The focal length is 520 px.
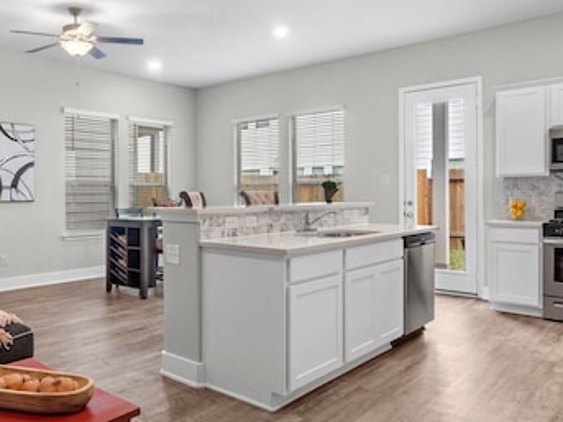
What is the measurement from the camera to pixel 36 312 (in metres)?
4.76

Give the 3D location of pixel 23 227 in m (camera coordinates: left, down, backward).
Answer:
(3.20, 0.20, -6.01)

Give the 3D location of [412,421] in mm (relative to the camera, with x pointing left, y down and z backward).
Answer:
(-660, 1091, -2872)

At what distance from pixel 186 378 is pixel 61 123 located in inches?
176

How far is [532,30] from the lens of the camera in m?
5.60

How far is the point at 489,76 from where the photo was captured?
5.84 meters

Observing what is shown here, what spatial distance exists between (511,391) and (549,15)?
3914 millimetres

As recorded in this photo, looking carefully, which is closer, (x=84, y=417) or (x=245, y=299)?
(x=84, y=417)

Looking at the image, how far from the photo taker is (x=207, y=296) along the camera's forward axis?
314 centimetres

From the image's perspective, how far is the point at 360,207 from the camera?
4877mm

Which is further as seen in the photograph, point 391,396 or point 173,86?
point 173,86

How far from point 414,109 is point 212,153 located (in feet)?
10.8

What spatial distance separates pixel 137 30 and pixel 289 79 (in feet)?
8.86

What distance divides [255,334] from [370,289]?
1058 millimetres

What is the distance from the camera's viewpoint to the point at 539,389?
3.40 metres

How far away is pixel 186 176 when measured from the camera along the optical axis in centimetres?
832

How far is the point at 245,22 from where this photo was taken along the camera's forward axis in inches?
205

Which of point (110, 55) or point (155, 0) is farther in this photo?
point (110, 55)

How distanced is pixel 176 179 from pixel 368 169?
10.2 feet

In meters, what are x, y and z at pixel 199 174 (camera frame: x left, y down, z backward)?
(1.40, -0.61, -8.48)

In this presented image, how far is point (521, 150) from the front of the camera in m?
5.44

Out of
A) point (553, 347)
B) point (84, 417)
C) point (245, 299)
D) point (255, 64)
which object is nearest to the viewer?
point (84, 417)

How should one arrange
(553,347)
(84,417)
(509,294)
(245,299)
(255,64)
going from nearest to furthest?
(84,417), (245,299), (553,347), (509,294), (255,64)
